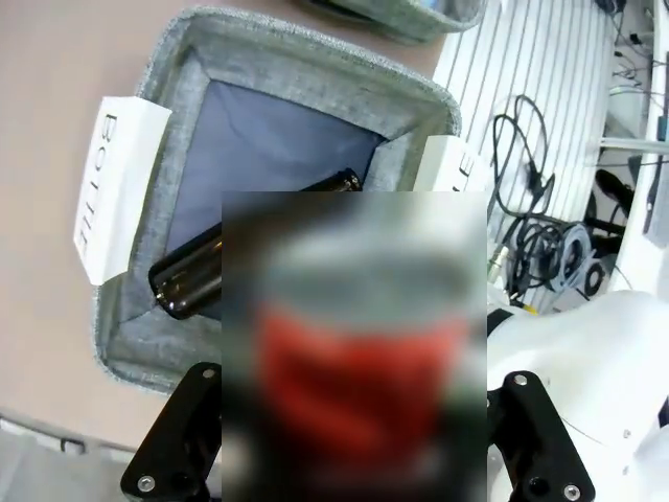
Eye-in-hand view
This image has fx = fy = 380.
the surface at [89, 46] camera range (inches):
9.0
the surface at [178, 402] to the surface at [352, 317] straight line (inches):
2.2
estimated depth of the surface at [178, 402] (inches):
3.8
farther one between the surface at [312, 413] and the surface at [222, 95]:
surface at [222, 95]
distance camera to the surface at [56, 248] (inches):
10.4
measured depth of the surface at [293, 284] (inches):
3.7
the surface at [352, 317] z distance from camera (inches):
3.6
